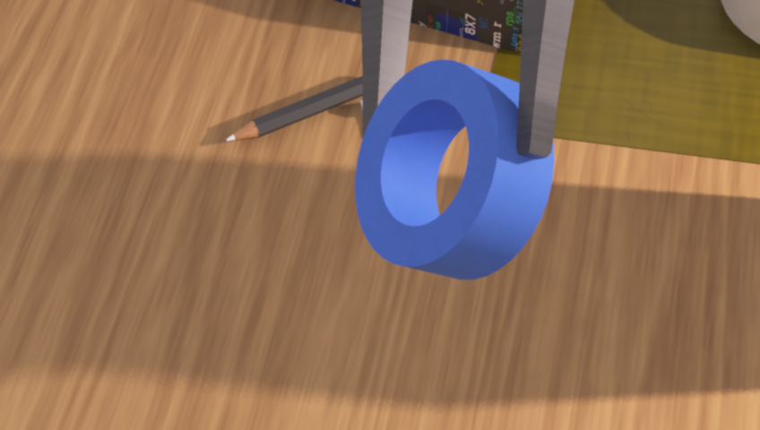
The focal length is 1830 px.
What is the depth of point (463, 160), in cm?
90.4
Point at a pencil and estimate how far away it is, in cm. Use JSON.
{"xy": [300, 110], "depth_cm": 91.7}
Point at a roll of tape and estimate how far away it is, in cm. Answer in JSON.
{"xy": [413, 160], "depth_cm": 46.9}
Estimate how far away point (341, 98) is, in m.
0.925
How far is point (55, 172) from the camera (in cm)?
90.2
